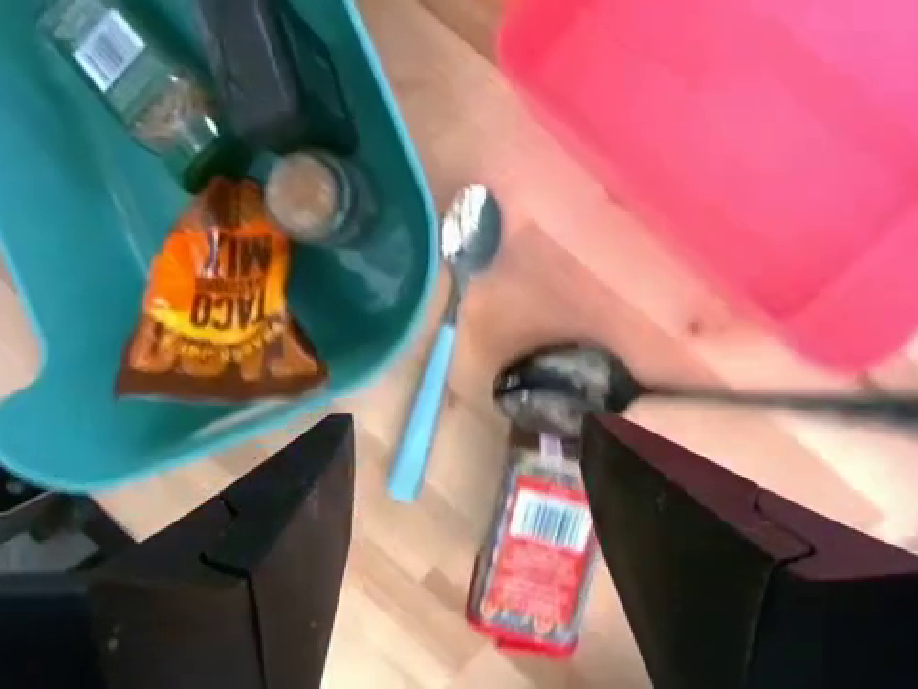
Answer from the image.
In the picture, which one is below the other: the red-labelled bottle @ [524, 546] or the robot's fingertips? the red-labelled bottle @ [524, 546]
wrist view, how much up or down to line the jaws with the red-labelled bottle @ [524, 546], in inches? 4.5 in down
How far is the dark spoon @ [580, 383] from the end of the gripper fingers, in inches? 7.7 in
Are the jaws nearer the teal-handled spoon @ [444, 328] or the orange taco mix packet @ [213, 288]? the orange taco mix packet
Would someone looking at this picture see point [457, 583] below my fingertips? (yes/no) yes
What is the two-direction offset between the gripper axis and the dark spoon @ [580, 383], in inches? 2.5 in right, 2.6 in down
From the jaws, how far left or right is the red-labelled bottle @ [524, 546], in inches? 1.2 in right
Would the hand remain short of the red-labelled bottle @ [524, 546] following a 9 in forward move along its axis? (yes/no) no
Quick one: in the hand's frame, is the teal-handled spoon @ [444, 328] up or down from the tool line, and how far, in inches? 1.8 in down
